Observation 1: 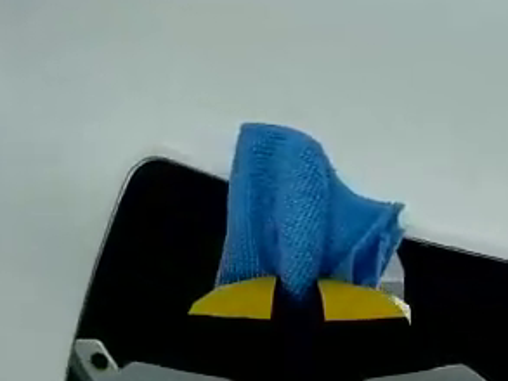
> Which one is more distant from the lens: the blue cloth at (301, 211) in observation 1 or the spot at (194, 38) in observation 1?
spot at (194, 38) in observation 1
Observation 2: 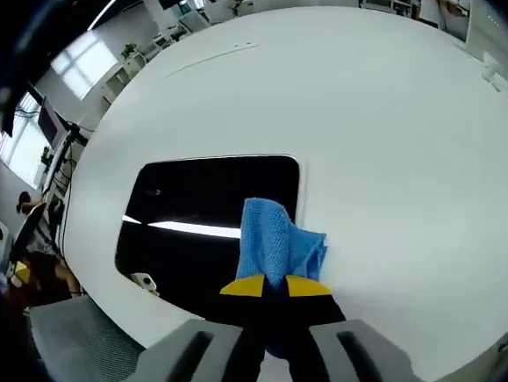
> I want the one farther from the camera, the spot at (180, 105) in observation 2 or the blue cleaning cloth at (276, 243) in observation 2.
spot at (180, 105) in observation 2
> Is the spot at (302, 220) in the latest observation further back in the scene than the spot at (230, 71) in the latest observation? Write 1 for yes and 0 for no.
0
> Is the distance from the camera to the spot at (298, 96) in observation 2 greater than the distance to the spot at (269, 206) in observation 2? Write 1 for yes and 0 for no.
1
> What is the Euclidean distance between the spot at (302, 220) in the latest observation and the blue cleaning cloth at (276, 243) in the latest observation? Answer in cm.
4.3
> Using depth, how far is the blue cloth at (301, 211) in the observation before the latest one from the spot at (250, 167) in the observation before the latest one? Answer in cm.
2.4
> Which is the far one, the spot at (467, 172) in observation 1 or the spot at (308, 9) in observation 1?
spot at (308, 9) in observation 1
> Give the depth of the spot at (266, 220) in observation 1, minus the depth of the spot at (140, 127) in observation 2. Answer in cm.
-19.1
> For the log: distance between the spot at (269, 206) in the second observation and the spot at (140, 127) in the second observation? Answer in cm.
33.9
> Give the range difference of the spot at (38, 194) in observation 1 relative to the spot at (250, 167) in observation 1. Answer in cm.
6.1
